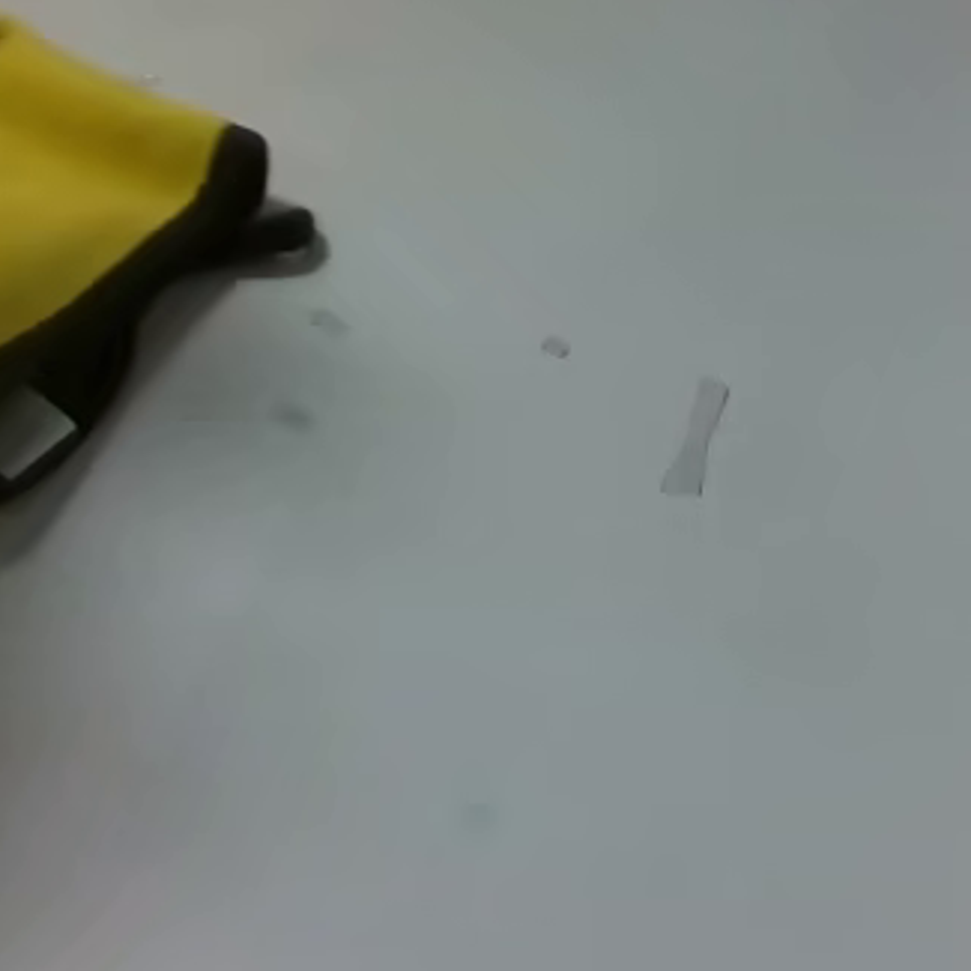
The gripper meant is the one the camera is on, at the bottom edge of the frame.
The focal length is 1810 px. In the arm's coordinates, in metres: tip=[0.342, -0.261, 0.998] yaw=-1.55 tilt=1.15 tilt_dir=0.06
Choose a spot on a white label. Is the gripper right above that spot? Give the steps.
White label: pixel (10, 437)
Going straight down, the gripper lands: below the image
Offset right in the image ≈ -0.157 m
Offset up in the image ≈ 0.271 m
Image right, in the arm's axes = (cos(yaw), sin(yaw)) = (cos(-1.55), sin(-1.55)) = (0.021, -1.000)
Image up, in the arm's axes = (-sin(yaw), cos(yaw)) = (1.000, 0.021)
Move = offset right · image right + offset up · image up = -0.157 · (0.021, -1.000) + 0.271 · (1.000, 0.021) = (0.268, 0.163) m
Goal = tip + move = (0.342, -0.261) + (0.268, 0.163) = (0.610, -0.098) m
Length of the move = √(0.268² + 0.163²) = 0.314 m
Lined up (within 0.02 m)? 0.314 ≥ 0.02, so no
